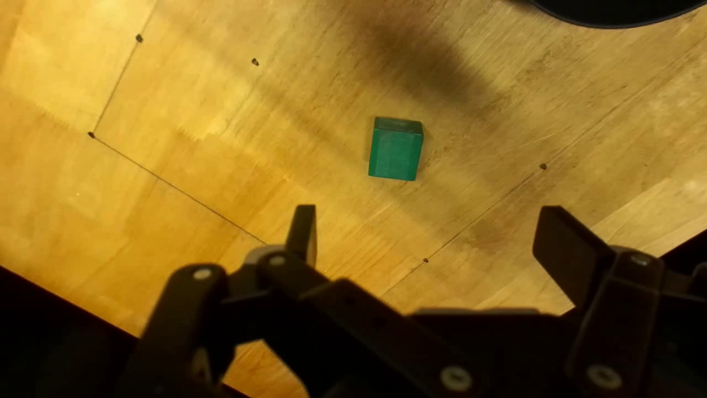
The camera is separated from the point at (31, 232) by 40.6 centimetres.
Along the camera's viewing axis, the point at (491, 271) is 39.0 centimetres out.
From where the picture was taken, the point at (106, 270) is about 42.5 centimetres away.
The estimated depth of the point at (654, 310) from the camera is 8.7 centimetres.
